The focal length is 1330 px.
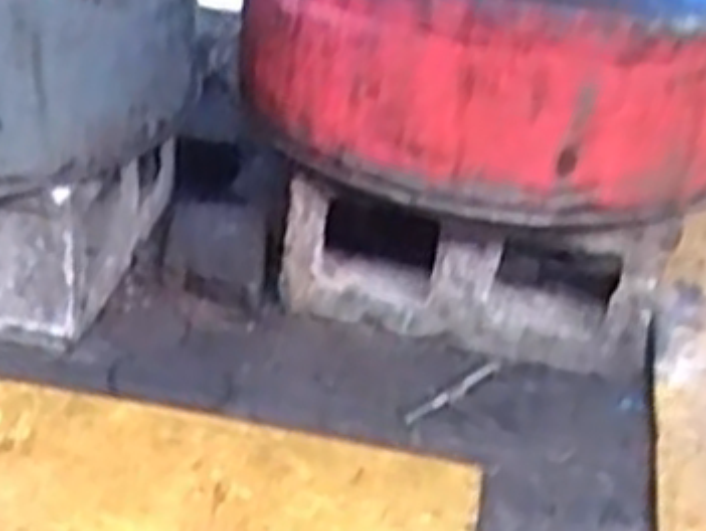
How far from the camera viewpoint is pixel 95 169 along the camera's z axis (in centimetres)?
128.0

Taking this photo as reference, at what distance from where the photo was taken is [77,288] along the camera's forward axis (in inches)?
53.76

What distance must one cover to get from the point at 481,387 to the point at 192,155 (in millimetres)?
572

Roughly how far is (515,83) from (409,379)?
1.072 ft

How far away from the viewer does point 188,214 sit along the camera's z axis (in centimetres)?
157.1

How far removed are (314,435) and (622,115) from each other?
0.394 meters

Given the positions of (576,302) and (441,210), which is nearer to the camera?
(441,210)

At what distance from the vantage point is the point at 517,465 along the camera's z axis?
4.100 feet

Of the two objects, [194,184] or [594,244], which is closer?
[594,244]

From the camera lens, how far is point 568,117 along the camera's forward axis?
48.47 inches

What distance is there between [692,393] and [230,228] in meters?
0.540

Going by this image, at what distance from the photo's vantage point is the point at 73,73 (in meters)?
1.243

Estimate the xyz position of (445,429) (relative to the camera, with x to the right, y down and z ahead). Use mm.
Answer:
(88, 157, 1294)

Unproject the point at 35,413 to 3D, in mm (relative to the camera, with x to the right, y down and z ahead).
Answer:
(-303, 140, 1249)

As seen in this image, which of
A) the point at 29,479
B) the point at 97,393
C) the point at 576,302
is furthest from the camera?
the point at 576,302

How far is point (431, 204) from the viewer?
129.2 cm

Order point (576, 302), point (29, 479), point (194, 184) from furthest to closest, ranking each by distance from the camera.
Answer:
point (194, 184)
point (576, 302)
point (29, 479)

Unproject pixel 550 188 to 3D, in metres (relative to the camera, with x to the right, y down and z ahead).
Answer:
(0.176, -0.068, 1.268)

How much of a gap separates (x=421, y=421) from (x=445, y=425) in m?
0.023

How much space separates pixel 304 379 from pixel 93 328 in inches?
9.10

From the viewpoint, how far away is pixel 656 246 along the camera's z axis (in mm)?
1319

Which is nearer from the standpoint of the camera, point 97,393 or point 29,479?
point 29,479

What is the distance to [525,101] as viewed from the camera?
1238 millimetres
